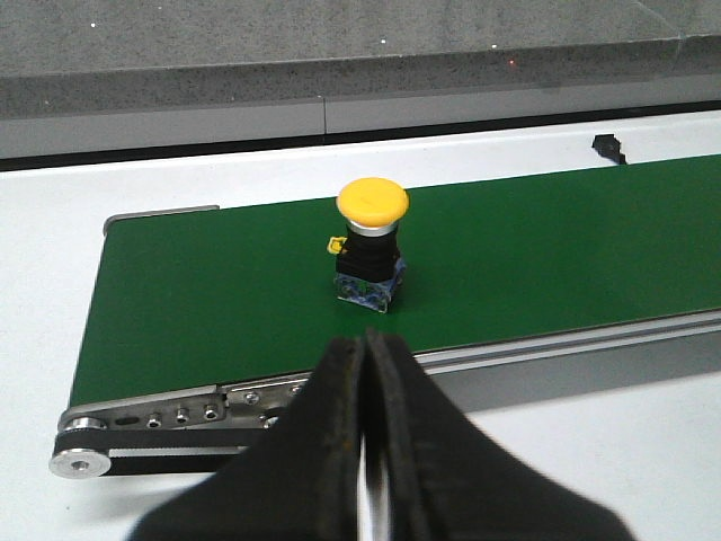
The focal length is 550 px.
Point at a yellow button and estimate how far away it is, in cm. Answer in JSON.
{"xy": [374, 202], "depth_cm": 28.6}
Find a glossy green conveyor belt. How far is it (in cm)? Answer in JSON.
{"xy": [216, 295], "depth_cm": 34.0}
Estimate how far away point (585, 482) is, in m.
0.325
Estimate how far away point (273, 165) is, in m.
0.562
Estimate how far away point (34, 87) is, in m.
0.499
